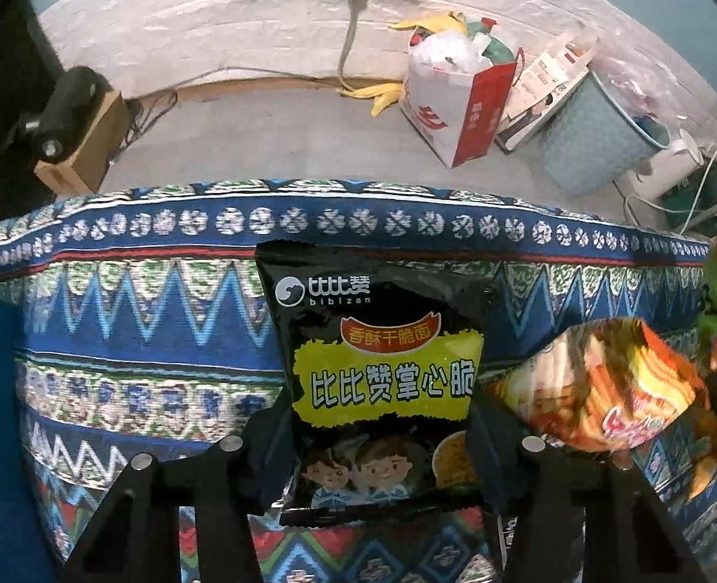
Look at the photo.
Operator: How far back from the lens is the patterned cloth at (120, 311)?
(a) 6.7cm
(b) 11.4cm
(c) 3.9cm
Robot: b
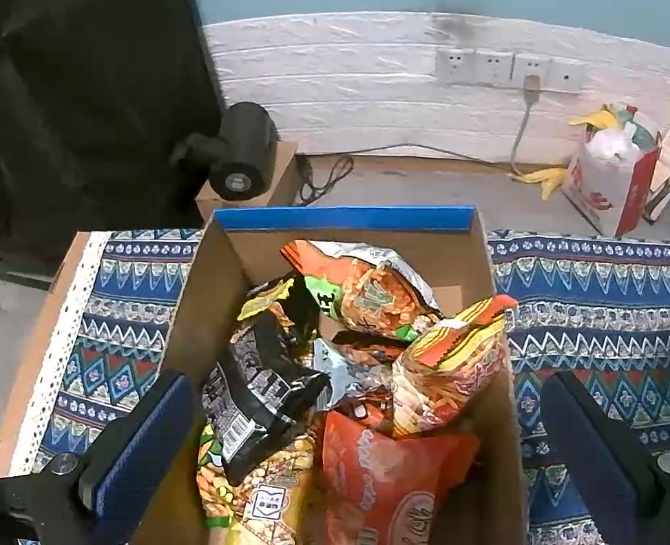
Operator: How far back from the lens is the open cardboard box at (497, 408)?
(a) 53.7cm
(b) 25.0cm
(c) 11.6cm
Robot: b
